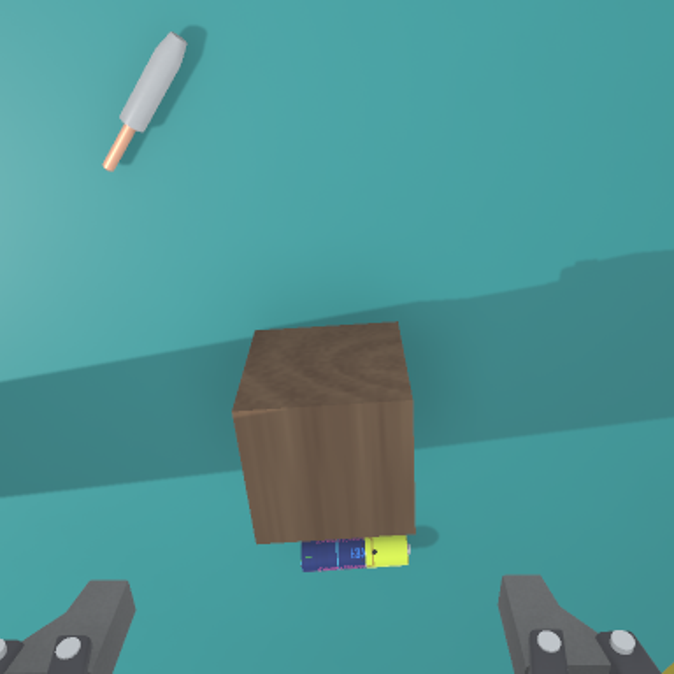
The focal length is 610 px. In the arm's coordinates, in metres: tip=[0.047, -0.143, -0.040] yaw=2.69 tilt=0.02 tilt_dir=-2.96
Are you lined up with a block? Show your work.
Block: pixel (327, 434)
Where the gripper would land: (323, 439)
Error right in the picture ≈ 0.001 m
Error up in the picture ≈ 0.002 m
Picture right, in the arm's axes = (cos(yaw), sin(yaw)) = (cos(2.69), sin(2.69)) = (-0.900, 0.436)
Picture up, in the arm's axes = (-sin(yaw), cos(yaw)) = (-0.436, -0.900)
Move = error right × picture right + error up × picture up = 0.001 × (-0.900, 0.436) + 0.002 × (-0.436, -0.900) = (-0.002, -0.001) m
Target = tip + move = (0.047, -0.143) + (-0.002, -0.001) = (0.045, -0.144) m
Length of the move = √((-0.002)² + (-0.001)²) = 0.002 m
Lined up (within 0.02 m)? 0.002 < 0.02, so yes
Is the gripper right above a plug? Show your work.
Plug: pixel (148, 93)
Where the gripper would land: (323, 439)
Error right in the picture ≈ -0.053 m
Error up in the picture ≈ 0.100 m
Picture right, in the arm's axes = (cos(yaw), sin(yaw)) = (cos(2.69), sin(2.69)) = (-0.900, 0.436)
Picture up, in the arm's axes = (-sin(yaw), cos(yaw)) = (-0.436, -0.900)
Move = error right × picture right + error up × picture up = -0.053 × (-0.900, 0.436) + 0.100 × (-0.436, -0.900) = (0.004, -0.113) m
Target = tip + move = (0.047, -0.143) + (0.004, -0.113) = (0.051, -0.256) m
Length of the move = √(0.004² + (-0.113)²) = 0.113 m
Lined up (within 0.02 m)? 0.113 ≥ 0.02, so no
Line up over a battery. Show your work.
Battery: pixel (355, 553)
Where the gripper would land: (323, 439)
Error right in the picture ≈ 0.010 m
Error up in the picture ≈ -0.099 m
Picture right, in the arm's axes = (cos(yaw), sin(yaw)) = (cos(2.69), sin(2.69)) = (-0.900, 0.436)
Picture up, in the arm's axes = (-sin(yaw), cos(yaw)) = (-0.436, -0.900)
Move = error right × picture right + error up × picture up = 0.010 × (-0.900, 0.436) + (-0.099) × (-0.436, -0.900) = (0.034, 0.093) m
Target = tip + move = (0.047, -0.143) + (0.034, 0.093) = (0.081, -0.050) m
Length of the move = √(0.034² + 0.093²) = 0.099 m
Lined up before the move (within 0.02 m)? 0.099 ≥ 0.02, so no
